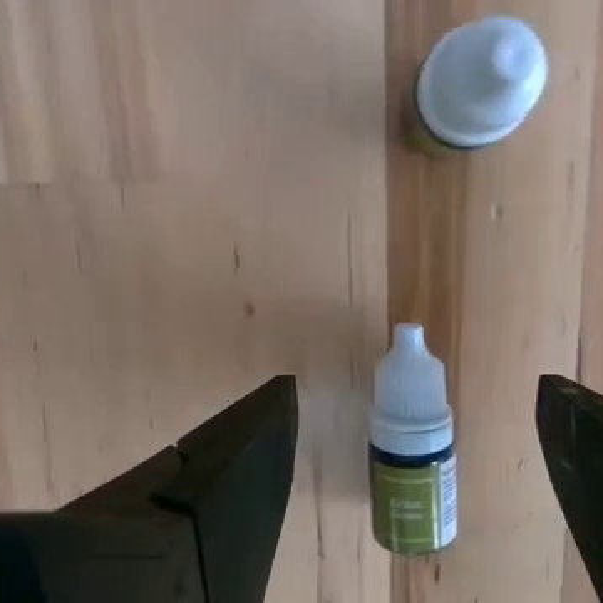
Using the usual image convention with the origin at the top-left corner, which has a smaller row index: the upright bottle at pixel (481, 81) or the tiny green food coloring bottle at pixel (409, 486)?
The upright bottle.
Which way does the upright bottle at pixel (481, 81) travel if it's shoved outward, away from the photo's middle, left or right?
Right.
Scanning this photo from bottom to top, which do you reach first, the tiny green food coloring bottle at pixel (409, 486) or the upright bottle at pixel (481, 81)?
The tiny green food coloring bottle.
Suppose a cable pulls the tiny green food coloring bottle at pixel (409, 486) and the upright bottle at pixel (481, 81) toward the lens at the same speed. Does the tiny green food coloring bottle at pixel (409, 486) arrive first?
No.
